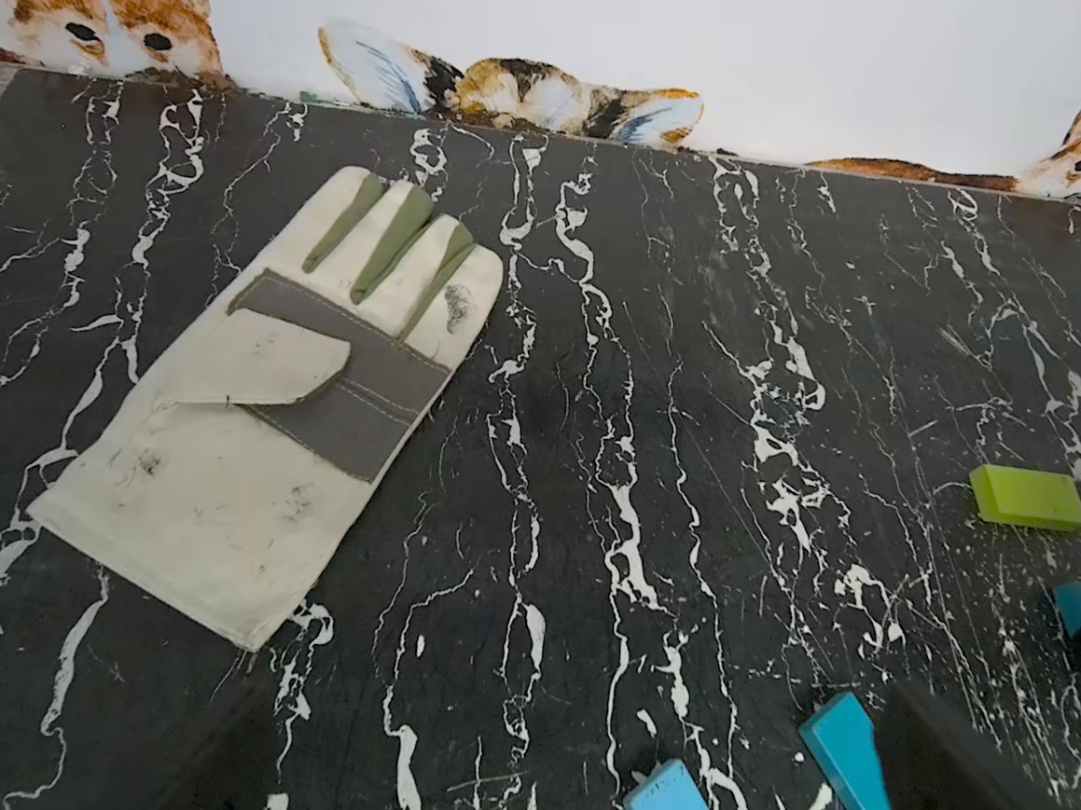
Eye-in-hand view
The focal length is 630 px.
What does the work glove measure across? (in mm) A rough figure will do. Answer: 132
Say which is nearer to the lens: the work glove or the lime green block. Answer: work glove
